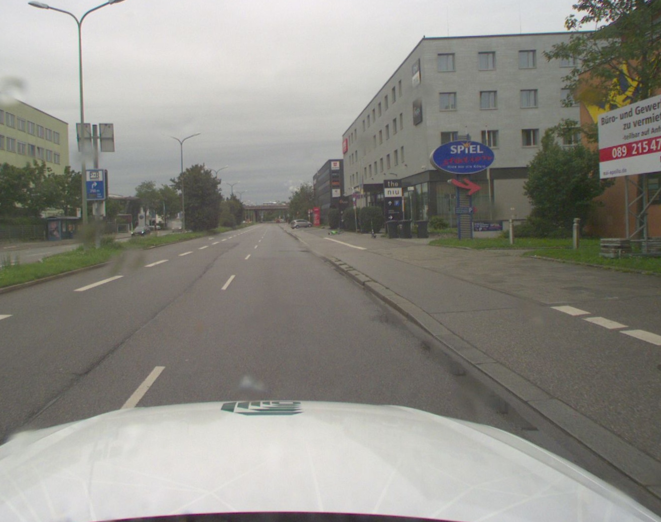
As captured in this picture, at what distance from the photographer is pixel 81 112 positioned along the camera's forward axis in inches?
702

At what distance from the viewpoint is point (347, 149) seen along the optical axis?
3109 inches

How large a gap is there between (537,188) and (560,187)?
1.99 meters

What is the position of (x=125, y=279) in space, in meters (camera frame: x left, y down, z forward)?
(5.56, 0.52, 12.49)

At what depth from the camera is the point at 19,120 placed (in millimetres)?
61287

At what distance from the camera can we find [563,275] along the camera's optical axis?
10668 mm

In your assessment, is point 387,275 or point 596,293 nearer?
point 596,293

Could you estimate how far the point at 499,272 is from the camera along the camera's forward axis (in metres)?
11.8

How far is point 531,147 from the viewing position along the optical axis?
40.7 meters

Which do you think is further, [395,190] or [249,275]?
[395,190]

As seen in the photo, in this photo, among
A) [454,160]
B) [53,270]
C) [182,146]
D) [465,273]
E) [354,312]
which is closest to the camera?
[354,312]

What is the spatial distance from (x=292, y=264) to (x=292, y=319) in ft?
31.1

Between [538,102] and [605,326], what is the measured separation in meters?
38.7

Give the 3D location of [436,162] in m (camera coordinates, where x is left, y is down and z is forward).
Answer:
(-4.39, -4.23, 21.70)

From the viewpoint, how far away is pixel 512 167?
134 feet

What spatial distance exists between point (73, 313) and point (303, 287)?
5091 mm

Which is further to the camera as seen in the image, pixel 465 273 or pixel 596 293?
pixel 465 273

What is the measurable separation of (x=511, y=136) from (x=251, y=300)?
36378 mm

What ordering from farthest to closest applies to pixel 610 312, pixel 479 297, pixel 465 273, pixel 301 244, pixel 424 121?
pixel 424 121 → pixel 301 244 → pixel 465 273 → pixel 479 297 → pixel 610 312

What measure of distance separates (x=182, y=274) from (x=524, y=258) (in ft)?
30.9

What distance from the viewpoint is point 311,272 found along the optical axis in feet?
47.8

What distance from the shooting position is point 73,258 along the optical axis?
15563mm

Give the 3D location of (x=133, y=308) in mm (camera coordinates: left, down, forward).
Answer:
(3520, 850, 8310)
